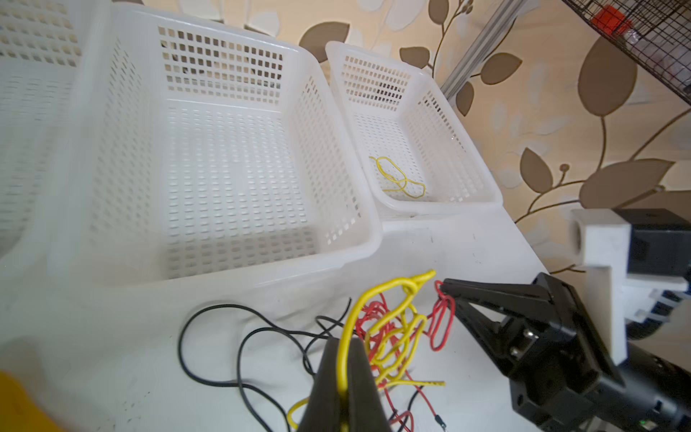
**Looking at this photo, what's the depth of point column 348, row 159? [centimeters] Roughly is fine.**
31 cm.

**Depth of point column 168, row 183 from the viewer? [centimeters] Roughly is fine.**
30 cm.

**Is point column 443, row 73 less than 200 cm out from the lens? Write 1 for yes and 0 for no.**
1

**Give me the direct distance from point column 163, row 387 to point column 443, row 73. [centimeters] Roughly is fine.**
83 cm.

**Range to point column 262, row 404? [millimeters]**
241 mm.

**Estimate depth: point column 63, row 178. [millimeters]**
173 mm.

